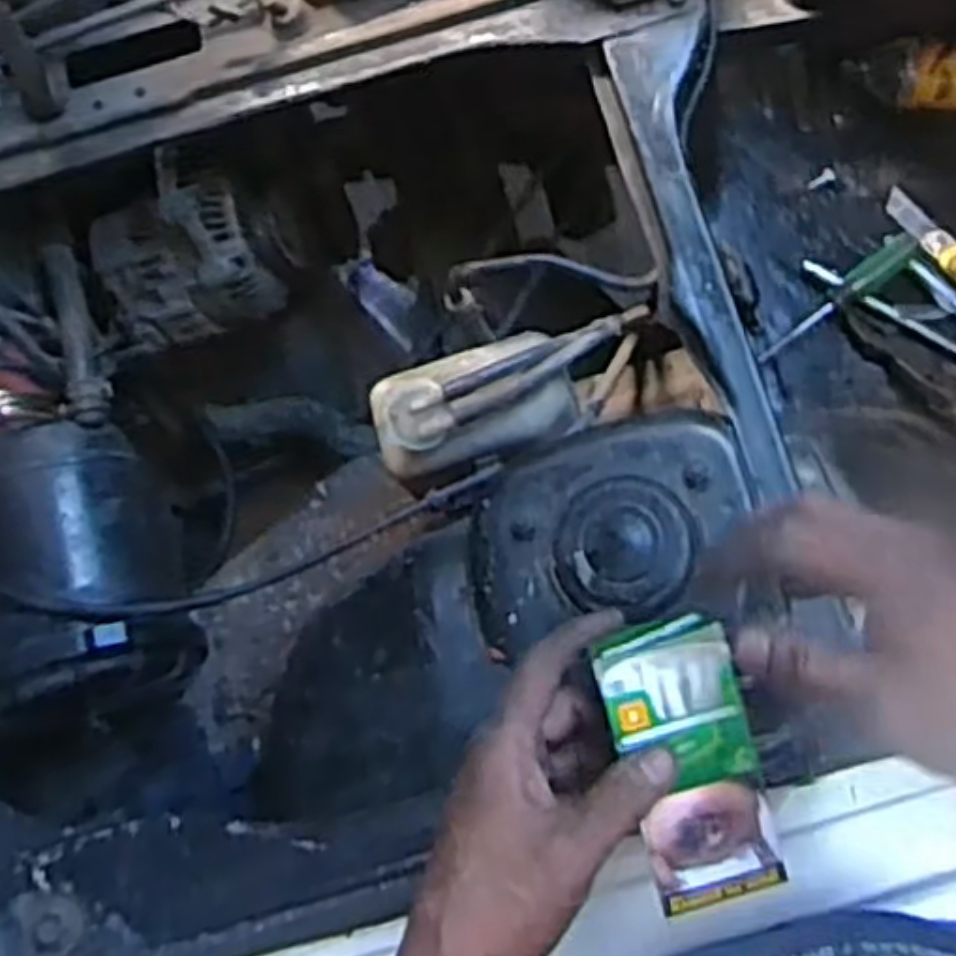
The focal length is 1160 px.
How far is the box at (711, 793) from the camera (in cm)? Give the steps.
Edges: (649, 625), (732, 900)
True size: about 12.2 cm
Size in pixels = sqrt((732 - 649)^2 + (900 - 625)^2) = 287 px
Depth = focal length * true size / size in pixels = 1160 * 12.2 / 287 = 49.3 cm
